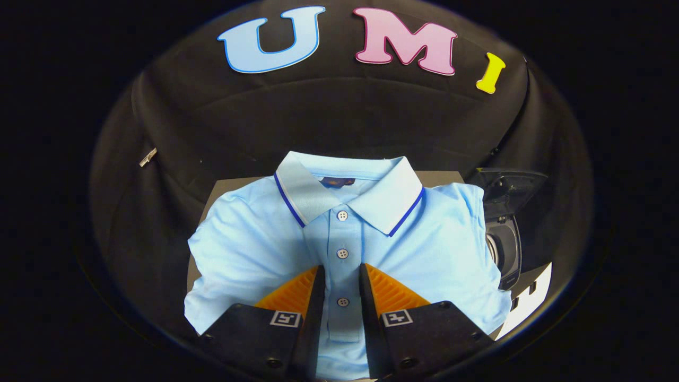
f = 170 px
**Question:** Depth of the spot at (376,156) from the viewer (centimetres)? Round it. Say it as you would aloud.
**Answer:** Seventy-one centimetres

**Question:** Compute the depth of the spot at (225,114) in camera coordinates. In centimetres, please. Round it. Say it as you would aloud.
**Answer:** Forty-four centimetres

**Question:** The spot at (235,162) — depth (centimetres)? Round it. Say it as you would aloud.
**Answer:** Sixty-six centimetres

